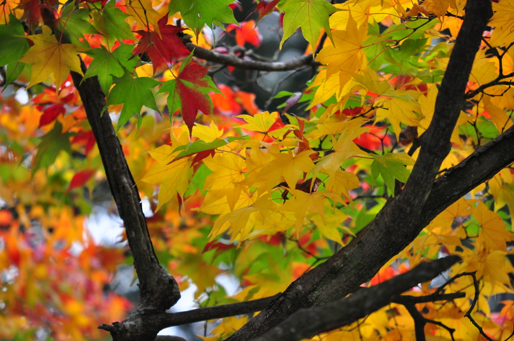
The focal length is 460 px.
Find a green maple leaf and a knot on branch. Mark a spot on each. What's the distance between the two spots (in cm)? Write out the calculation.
Green maple leaf: pixel (132, 95), depth: about 51.0 cm
Knot on branch: pixel (159, 292), depth: about 53.1 cm
Offset across the image: about 22.7 cm
Depth offset = 53.1 - 51.0 = 2.1 cm
Distance = sqrt(offset across the image^2 + depth offset^2) = sqrt(22.7^2 + 2.1^2) = 22.8 cm
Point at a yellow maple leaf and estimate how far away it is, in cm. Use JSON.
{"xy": [345, 49], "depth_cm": 45.7}
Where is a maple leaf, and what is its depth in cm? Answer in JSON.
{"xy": [190, 91], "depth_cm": 48.6}
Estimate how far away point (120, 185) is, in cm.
53.0
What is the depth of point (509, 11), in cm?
44.7
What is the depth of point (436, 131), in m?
0.343
